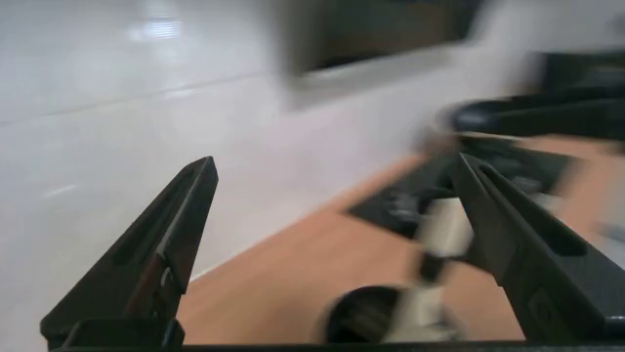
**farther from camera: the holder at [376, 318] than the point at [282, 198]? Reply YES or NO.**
NO.

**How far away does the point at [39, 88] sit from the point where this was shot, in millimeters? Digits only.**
447

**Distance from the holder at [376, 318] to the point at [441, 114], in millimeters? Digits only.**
1205

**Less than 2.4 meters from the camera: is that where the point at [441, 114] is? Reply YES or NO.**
YES.

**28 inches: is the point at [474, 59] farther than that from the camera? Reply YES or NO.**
YES.

